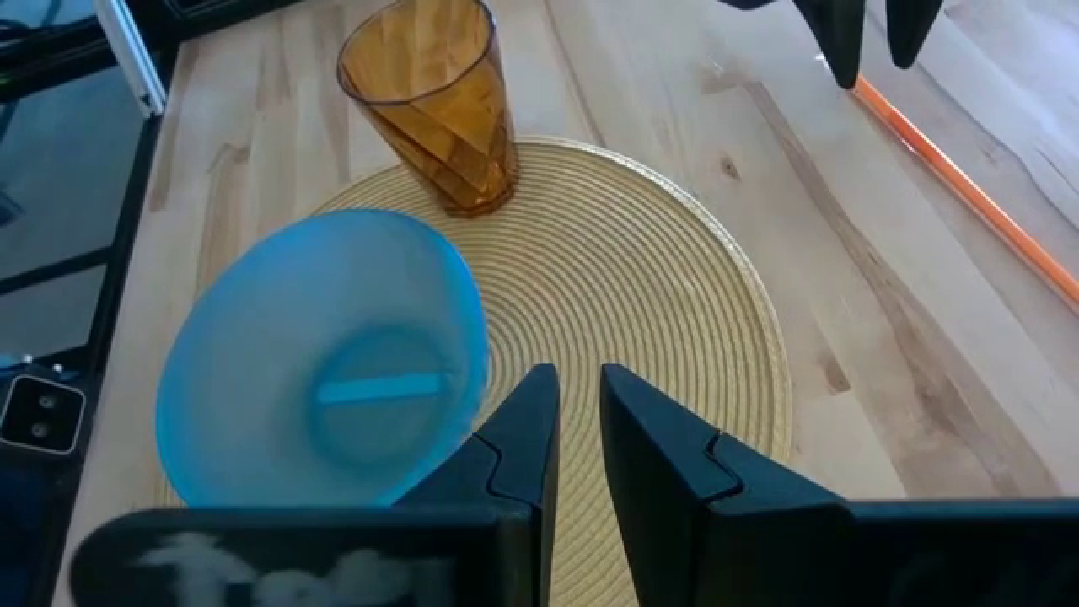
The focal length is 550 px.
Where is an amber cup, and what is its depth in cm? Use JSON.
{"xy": [417, 61], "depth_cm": 33.0}
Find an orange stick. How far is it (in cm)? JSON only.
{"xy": [1036, 255], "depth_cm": 28.1}
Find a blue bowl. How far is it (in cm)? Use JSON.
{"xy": [321, 393], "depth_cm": 32.7}
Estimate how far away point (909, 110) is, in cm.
34.0
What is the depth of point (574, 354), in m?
0.309
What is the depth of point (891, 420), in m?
0.259
